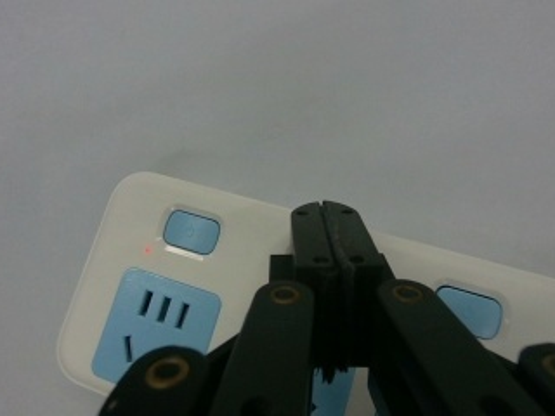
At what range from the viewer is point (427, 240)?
0.14m

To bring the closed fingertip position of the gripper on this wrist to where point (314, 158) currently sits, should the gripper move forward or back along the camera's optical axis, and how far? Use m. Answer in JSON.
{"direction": "forward", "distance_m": 0.036}

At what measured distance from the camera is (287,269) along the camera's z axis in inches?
3.43

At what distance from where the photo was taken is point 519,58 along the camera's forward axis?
143 mm

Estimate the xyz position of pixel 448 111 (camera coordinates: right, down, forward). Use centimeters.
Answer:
(6.7, -3.8, 14.4)

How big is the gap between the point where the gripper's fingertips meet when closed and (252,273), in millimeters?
25

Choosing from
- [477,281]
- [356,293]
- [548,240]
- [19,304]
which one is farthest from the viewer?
[19,304]

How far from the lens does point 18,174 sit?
171 millimetres

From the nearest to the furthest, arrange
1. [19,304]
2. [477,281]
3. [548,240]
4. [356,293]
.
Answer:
[356,293]
[477,281]
[548,240]
[19,304]

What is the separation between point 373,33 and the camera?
6.13 inches

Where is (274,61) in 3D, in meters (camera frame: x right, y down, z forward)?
(-0.001, -0.063, 0.161)

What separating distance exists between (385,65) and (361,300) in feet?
0.37

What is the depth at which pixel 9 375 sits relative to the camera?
0.501ft

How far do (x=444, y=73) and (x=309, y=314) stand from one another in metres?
0.12

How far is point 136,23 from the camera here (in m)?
0.18

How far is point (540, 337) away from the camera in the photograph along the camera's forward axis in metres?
0.10

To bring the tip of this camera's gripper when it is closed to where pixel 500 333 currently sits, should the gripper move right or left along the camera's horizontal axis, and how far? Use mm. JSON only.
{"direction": "right", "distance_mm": 47}

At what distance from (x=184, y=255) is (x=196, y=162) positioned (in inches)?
2.01

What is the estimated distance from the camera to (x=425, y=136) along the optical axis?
0.14 m

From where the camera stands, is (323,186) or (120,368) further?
(323,186)

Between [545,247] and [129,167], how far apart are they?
6.47 inches

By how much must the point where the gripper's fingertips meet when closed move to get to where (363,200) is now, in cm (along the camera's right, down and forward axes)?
(1.9, -1.1, 3.0)

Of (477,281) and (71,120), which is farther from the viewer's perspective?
(71,120)

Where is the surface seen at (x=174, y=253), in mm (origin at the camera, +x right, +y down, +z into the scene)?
(-33, 15, 121)

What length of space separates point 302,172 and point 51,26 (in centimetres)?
14.5

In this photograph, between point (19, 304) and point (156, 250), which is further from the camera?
point (19, 304)

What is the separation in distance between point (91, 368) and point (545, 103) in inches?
7.24
